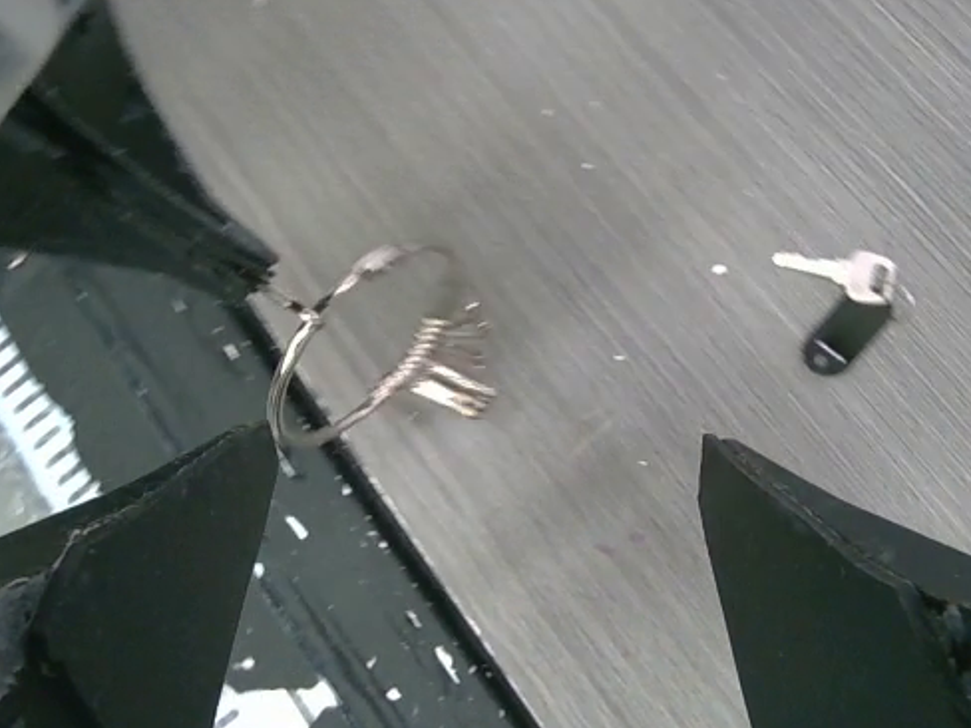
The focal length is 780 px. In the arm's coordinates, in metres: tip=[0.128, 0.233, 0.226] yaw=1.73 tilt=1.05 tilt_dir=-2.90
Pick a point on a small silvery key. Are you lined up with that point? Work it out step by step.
Small silvery key: pixel (862, 275)
Spot straight below the gripper: (555, 473)
Error right in the picture ≈ 0.140 m
Error up in the picture ≈ 0.090 m
Picture right, in the arm's axes = (cos(yaw), sin(yaw)) = (cos(1.73), sin(1.73)) = (-0.159, 0.987)
Picture up, in the arm's axes = (-sin(yaw), cos(yaw)) = (-0.987, -0.159)
Move = error right · picture right + error up · picture up = 0.140 · (-0.159, 0.987) + 0.090 · (-0.987, -0.159) = (-0.111, 0.124) m
Goal = tip + move = (0.128, 0.233) + (-0.111, 0.124) = (0.017, 0.357) m
Length of the move = √((-0.111)² + 0.124²) = 0.166 m
Lined up (within 0.02 m)? 0.166 ≥ 0.02, so no
